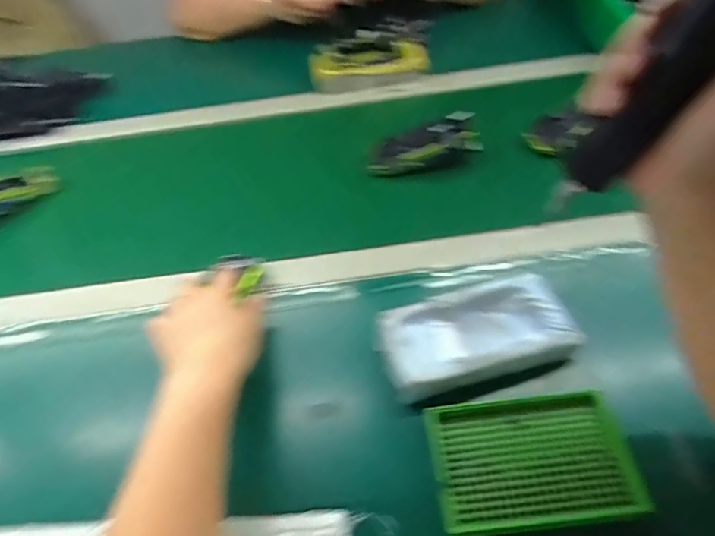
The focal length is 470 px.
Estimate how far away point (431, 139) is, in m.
0.586
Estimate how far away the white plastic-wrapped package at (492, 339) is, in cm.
42.8
